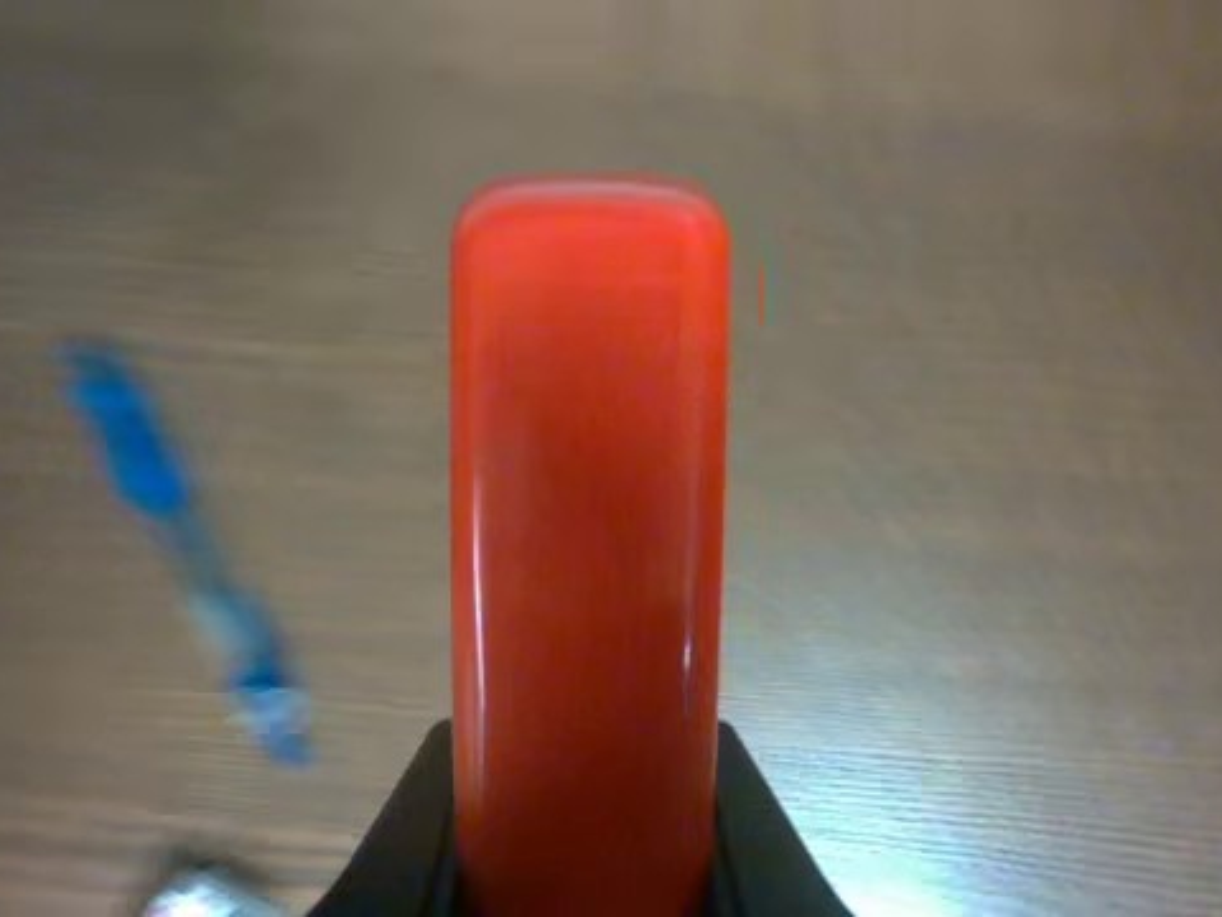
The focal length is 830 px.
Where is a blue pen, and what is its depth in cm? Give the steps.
Position in the image: (105, 390)
Edges: (78, 343), (305, 762)
Size in the image = √((305 - 78)² + (762 - 343)²) = 477 px
Actual size ≈ 14.9 cm
Distance = focal length · actual size / size in the image = 830 · 14.9 / 477 = 25.9 cm
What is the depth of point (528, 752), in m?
0.063
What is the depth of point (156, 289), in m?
0.255
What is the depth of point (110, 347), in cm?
25.5
